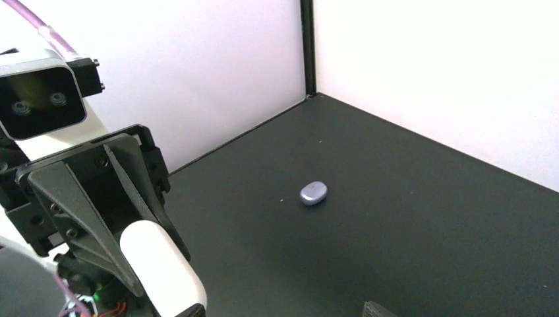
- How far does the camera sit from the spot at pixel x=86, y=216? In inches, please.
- 6.4 inches from the camera.
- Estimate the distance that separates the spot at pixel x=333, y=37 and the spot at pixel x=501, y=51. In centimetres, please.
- Best guess: 43.0 centimetres.
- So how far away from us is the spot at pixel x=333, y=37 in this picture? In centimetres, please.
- The depth is 84.1 centimetres.
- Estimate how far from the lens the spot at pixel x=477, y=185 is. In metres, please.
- The camera is 0.601 metres from the spot at pixel x=477, y=185.
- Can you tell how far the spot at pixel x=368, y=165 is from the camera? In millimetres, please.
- Somewhere near 687 millimetres.
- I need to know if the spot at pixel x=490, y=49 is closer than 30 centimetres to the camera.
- no
